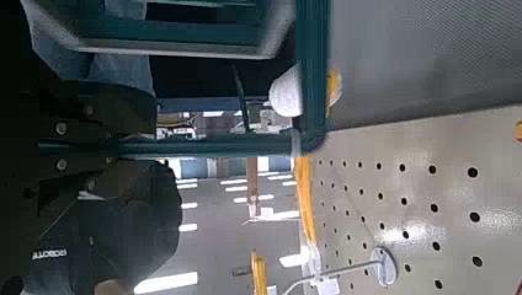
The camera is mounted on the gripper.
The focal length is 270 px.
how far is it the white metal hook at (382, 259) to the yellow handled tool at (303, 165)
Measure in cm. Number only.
12.4
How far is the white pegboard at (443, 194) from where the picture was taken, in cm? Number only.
19.1
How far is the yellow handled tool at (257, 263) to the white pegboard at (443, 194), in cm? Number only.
26.9
